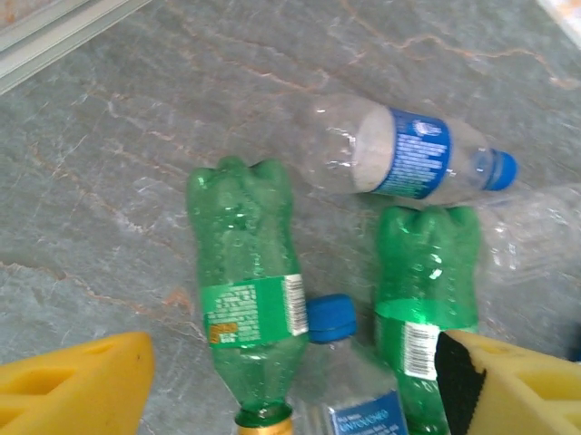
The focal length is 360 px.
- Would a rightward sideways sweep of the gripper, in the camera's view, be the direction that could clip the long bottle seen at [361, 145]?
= yes
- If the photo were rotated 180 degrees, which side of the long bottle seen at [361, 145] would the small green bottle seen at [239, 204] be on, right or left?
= right
